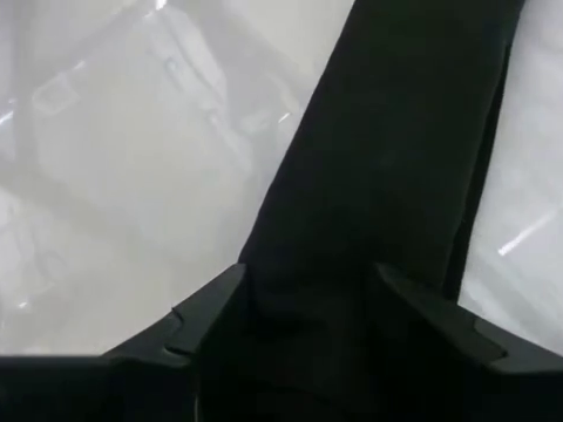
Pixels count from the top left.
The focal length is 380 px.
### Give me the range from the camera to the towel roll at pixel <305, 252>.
Approximately 4.8 inches

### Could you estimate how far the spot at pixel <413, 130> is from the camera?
Approximately 5.2 inches

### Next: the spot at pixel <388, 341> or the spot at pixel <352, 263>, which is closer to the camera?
The spot at pixel <388, 341>

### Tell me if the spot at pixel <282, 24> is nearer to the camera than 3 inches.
No

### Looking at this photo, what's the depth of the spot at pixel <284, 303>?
Approximately 4.6 inches

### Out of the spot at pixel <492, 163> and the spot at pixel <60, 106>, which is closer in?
The spot at pixel <492, 163>

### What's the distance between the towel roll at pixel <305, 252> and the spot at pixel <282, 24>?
Approximately 4.5 inches

